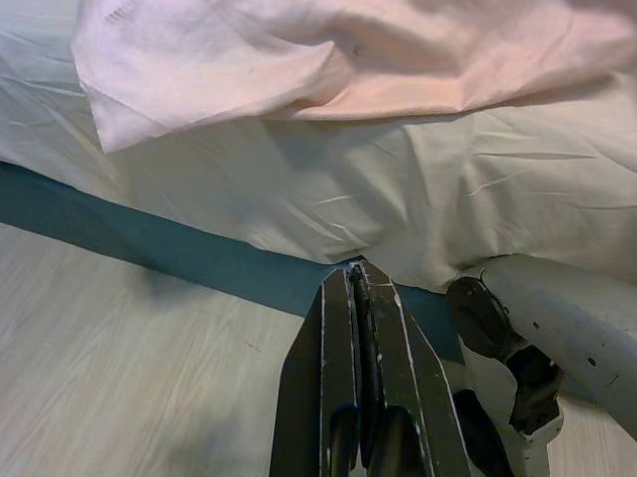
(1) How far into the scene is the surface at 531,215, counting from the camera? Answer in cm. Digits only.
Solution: 36.5
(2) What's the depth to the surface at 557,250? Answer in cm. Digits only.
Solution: 38.2
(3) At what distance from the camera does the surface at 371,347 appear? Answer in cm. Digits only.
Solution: 7.7
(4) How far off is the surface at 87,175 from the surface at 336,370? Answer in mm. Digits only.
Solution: 522
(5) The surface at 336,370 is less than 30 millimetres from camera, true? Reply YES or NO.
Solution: NO
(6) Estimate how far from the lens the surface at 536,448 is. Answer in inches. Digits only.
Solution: 18.3
